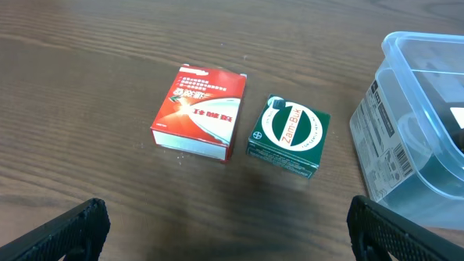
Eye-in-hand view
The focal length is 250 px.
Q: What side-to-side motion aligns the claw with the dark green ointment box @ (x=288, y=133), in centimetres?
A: Should be 6 cm right.
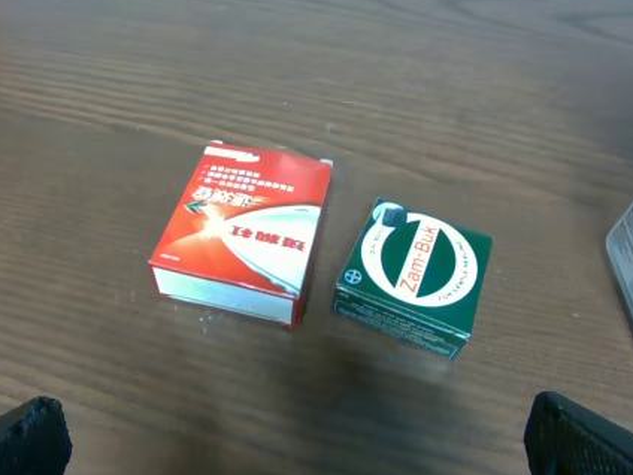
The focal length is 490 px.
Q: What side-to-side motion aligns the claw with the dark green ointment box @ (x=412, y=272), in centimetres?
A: Should be 6 cm right.
